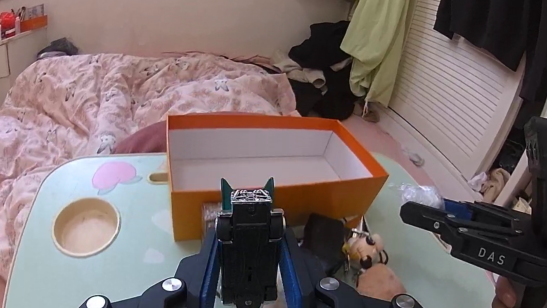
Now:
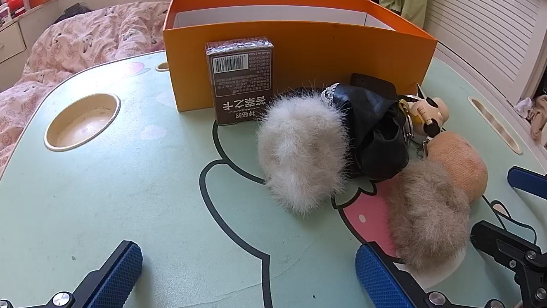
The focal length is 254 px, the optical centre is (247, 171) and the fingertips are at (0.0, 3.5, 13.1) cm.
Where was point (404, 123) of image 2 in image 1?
[344, 264]
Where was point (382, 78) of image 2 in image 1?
[334, 217]
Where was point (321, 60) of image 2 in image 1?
[287, 210]
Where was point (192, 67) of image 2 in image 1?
[189, 216]
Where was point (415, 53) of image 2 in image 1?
[364, 192]
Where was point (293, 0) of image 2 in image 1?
[271, 123]
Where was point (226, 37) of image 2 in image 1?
[218, 200]
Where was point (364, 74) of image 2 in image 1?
[320, 214]
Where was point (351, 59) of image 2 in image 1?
[311, 206]
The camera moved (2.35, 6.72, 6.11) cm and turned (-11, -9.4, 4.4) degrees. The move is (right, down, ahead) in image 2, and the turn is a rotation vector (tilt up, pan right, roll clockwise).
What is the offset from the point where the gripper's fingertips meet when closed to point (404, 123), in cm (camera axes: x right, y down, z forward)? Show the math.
In image 1: (344, 264)
Lens distortion: too large to triangulate
Estimated depth ≈ 14.3 cm
Right of the camera ≈ 10.4 cm
Down from the camera ≈ -3.1 cm
Offset = (right, down, depth) − fingertips = (10.4, -3.1, 14.3) − (0.0, 3.5, 13.1) = (10.4, -6.6, 1.2) cm
Is that point where the fingertips would close? no
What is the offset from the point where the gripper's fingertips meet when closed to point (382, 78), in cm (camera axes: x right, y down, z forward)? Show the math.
In image 1: (334, 217)
Lens distortion: too large to triangulate
Estimated depth ≈ 19.1 cm
Right of the camera ≈ 12.0 cm
Down from the camera ≈ -8.2 cm
Offset = (right, down, depth) − fingertips = (12.0, -8.2, 19.1) − (0.0, 3.5, 13.1) = (12.0, -11.7, 6.0) cm
Is that point where the fingertips would close? no
